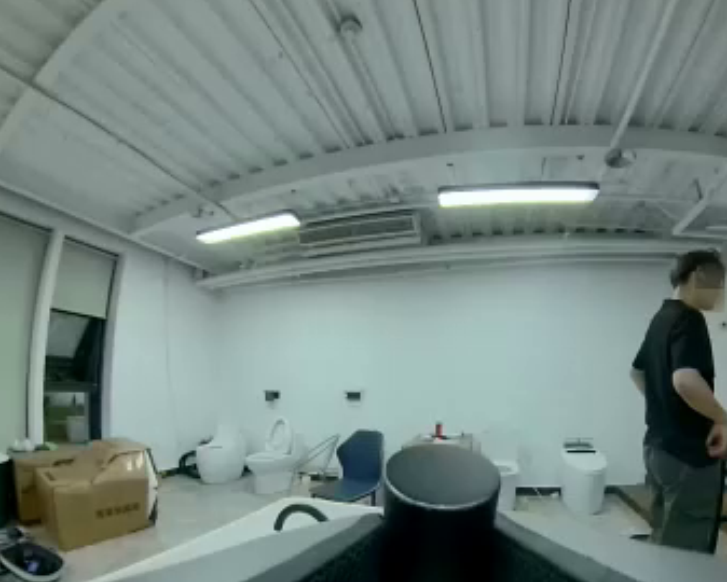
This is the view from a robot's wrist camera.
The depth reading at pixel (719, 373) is 213 cm.
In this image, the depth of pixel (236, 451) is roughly 349 cm.
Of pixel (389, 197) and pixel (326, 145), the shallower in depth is pixel (326, 145).
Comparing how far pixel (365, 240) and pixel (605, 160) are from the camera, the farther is pixel (365, 240).
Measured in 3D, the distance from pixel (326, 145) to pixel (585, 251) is 254 cm.
